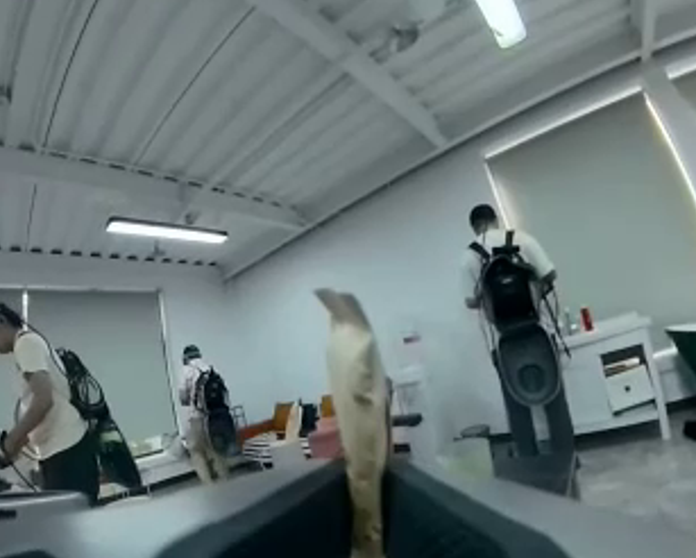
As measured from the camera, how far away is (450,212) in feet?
10.755

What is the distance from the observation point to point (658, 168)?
85.40 inches

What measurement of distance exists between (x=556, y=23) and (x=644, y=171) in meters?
1.425

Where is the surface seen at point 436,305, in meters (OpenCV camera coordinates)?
(0.873, 0.259, 3.299)

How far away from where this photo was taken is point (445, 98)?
2752 mm

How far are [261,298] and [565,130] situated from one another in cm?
428.3

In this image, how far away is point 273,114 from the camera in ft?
8.374

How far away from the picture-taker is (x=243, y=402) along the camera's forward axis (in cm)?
495.0

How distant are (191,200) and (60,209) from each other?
142.9 centimetres

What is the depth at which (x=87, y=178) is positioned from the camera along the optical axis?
2.382 metres

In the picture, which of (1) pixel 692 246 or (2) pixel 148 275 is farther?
(2) pixel 148 275

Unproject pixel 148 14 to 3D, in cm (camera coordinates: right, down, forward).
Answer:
(-112.8, -145.8, 149.8)

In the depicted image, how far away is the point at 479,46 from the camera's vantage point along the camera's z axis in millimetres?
2194

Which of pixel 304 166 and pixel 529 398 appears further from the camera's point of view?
pixel 304 166

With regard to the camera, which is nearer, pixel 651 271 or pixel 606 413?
pixel 606 413

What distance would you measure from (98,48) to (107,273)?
10.607ft

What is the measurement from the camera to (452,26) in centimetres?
199.1

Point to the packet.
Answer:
[352, 368]
